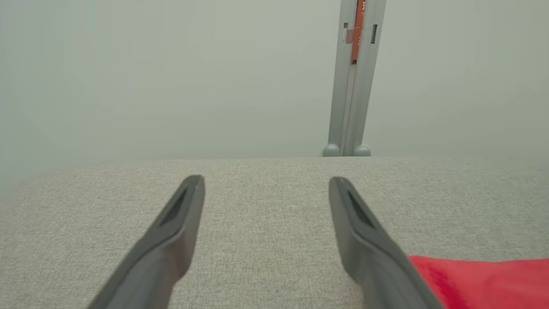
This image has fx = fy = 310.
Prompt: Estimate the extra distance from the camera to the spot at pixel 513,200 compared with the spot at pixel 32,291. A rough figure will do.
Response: 11 cm

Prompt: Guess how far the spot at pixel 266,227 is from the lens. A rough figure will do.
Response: 28 cm

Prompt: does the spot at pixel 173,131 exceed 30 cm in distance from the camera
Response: yep

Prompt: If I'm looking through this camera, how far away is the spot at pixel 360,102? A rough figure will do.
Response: 70 cm

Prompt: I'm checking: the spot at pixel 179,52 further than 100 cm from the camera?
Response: nope

